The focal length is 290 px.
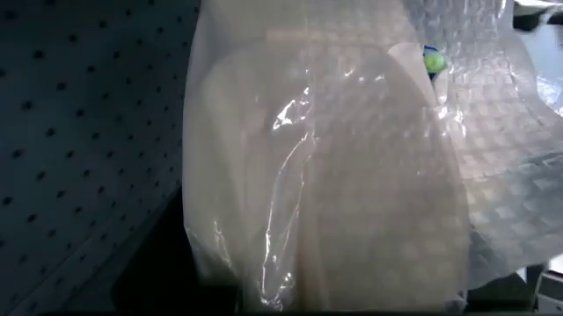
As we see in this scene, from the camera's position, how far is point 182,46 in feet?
1.028

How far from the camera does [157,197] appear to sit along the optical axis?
351 mm
